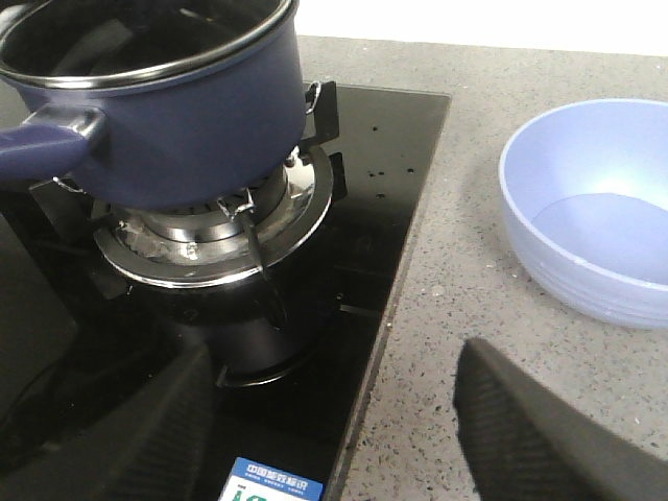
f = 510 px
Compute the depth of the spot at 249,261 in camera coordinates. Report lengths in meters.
0.332
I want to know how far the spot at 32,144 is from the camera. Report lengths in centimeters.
21.2
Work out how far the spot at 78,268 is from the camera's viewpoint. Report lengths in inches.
13.9
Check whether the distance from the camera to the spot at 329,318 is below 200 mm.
Nope
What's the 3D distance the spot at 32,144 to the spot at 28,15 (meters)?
0.112
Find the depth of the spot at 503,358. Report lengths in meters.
0.103
